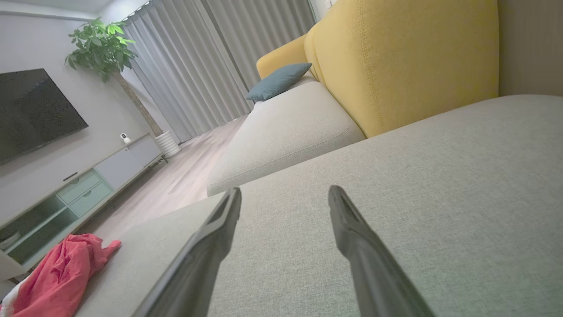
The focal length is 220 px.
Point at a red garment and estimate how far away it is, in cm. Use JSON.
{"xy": [51, 289], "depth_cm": 37.9}
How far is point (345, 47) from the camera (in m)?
0.552
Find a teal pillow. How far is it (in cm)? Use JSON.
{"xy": [284, 77], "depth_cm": 168.1}
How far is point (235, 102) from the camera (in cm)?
380.3
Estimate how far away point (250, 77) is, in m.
3.628
